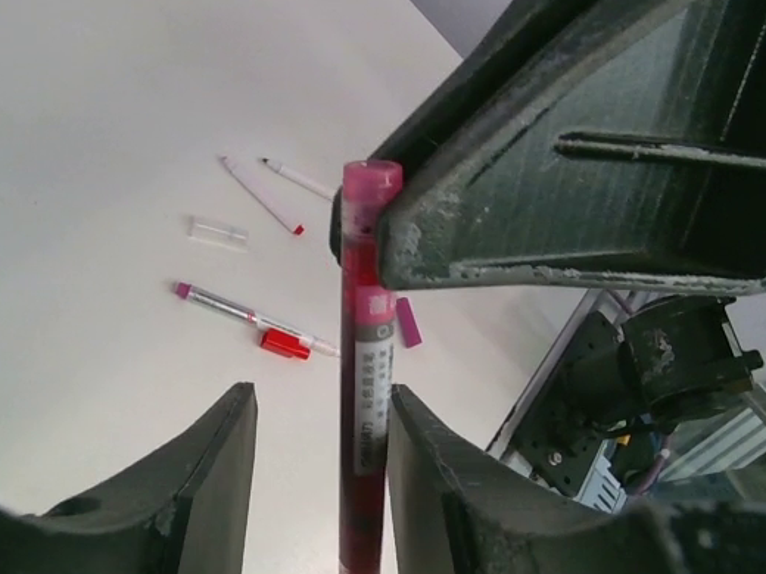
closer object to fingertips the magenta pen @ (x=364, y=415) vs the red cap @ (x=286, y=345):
the magenta pen
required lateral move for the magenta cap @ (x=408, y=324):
right
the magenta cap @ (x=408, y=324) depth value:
18.2 inches
